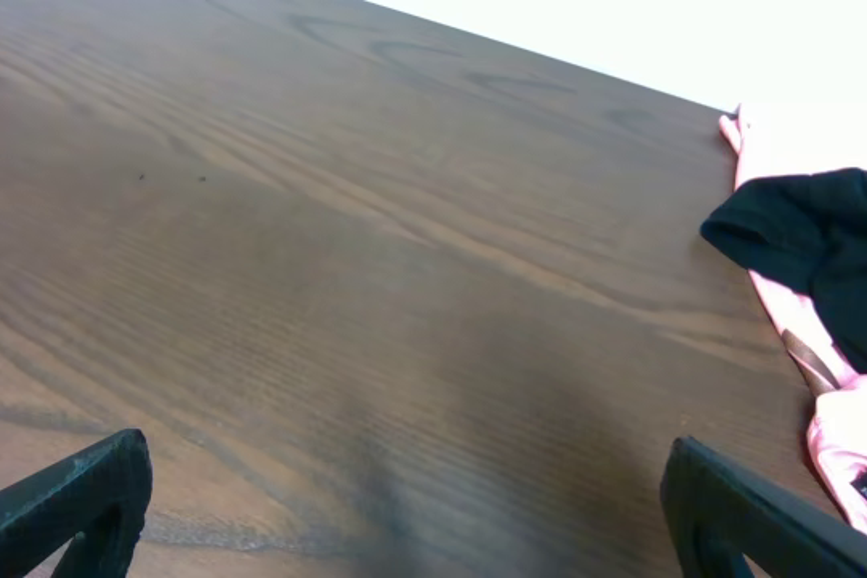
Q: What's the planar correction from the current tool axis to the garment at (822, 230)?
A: 27.3 centimeters to the right, 3.6 centimeters down
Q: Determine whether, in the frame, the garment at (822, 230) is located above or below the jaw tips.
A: above
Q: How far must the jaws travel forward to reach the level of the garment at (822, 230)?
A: 25.5 centimeters
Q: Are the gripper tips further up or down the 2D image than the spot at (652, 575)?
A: up
